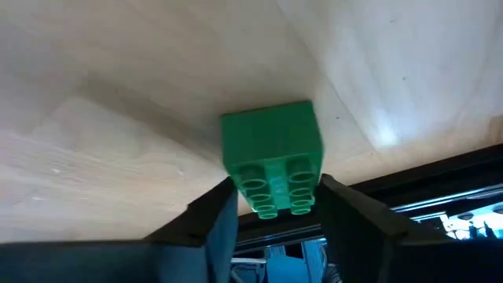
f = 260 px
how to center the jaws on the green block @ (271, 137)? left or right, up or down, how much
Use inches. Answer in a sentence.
Slide 0.2 in to the left and 1.1 in up.
